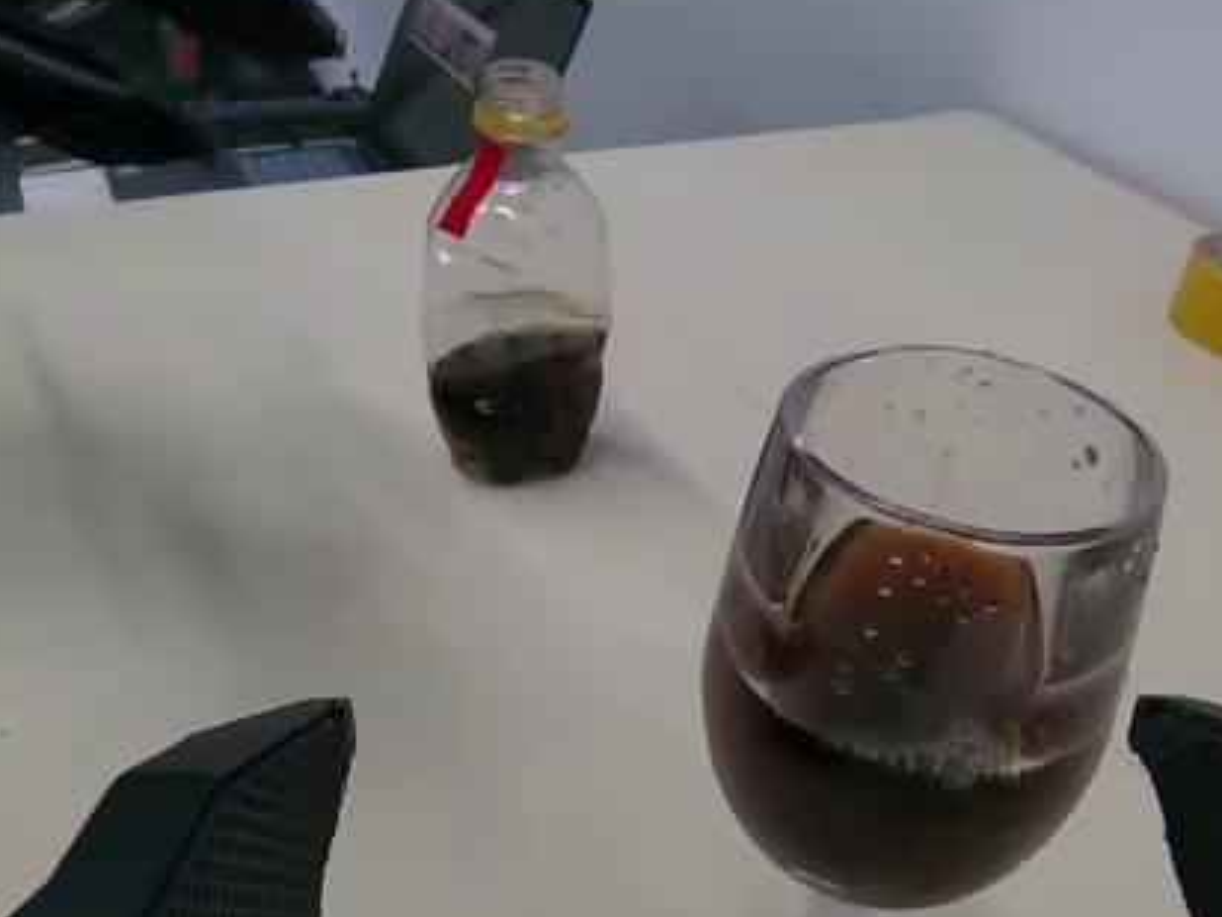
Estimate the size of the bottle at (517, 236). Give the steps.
Physical size ~ 15.5 cm
Endpoints: (517, 60), (517, 482)
Apparent size = 482 - 60 = 422 px
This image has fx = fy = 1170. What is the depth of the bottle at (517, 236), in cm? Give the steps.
Distance = focal length * physical size / apparent size = 1170 * 15.5 / 422 = 43.0 cm
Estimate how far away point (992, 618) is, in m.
0.168
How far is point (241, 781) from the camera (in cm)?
7.7
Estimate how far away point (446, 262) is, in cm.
41.6
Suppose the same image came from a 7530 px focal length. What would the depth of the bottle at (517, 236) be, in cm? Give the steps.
Distance = focal length * physical size / apparent size = 7530 * 15.5 / 422 = 276.6 cm
